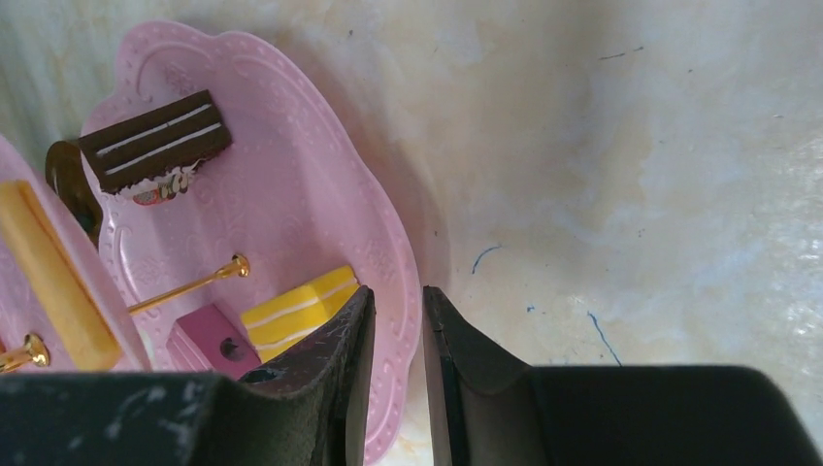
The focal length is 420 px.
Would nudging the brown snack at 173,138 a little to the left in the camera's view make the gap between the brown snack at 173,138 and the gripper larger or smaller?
Larger
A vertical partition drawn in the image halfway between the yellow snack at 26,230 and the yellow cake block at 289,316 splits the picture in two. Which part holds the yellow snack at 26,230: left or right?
Left
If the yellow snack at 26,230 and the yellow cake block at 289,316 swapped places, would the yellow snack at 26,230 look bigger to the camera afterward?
No
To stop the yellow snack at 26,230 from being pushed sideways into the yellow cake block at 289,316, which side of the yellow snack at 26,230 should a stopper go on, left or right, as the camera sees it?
Right
